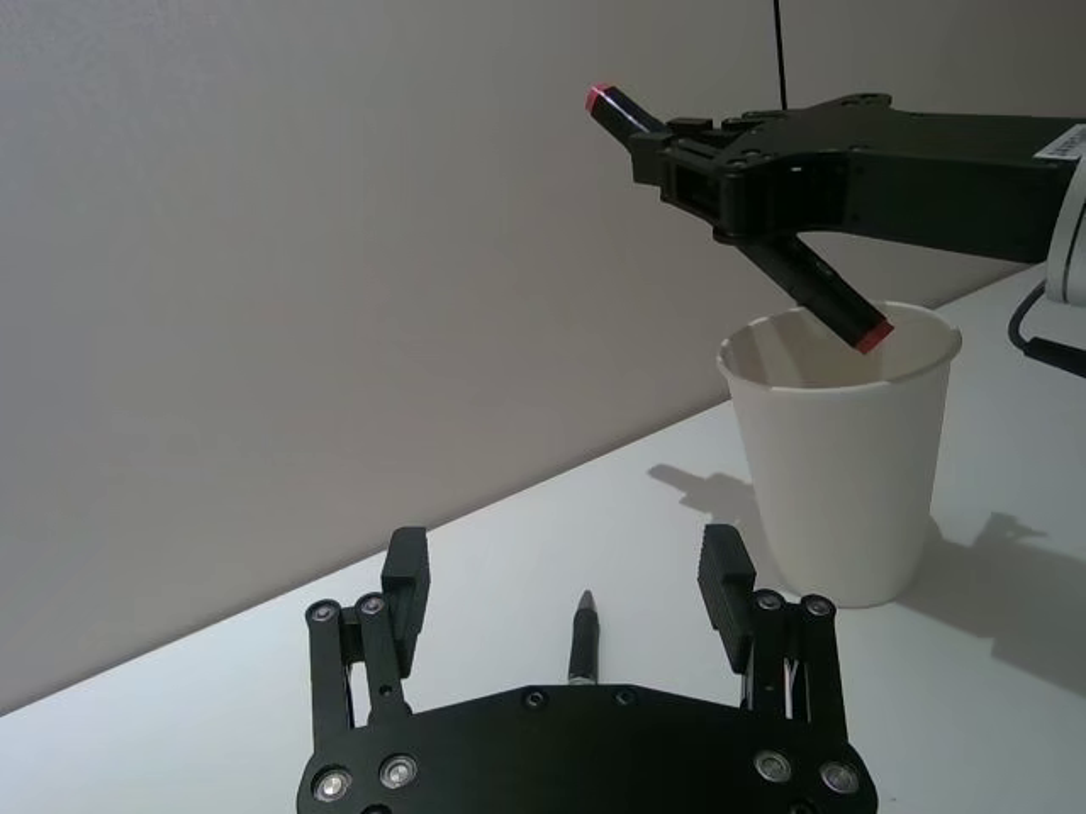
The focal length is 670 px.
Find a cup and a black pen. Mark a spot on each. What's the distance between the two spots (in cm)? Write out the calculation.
Cup: at (839, 423), depth ≈ 24.2 cm
Black pen: at (586, 623), depth ≈ 30.6 cm
Gap across the image ≈ 12.8 cm
Depth gap = 30.6 - 24.2 = 6.4 cm
Total distance = sqrt(gap across the image^2 + depth gap^2) = sqrt(12.8^2 + 6.4^2) = 14.3 cm
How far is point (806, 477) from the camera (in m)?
0.261
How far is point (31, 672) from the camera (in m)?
0.362
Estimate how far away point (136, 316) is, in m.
0.328
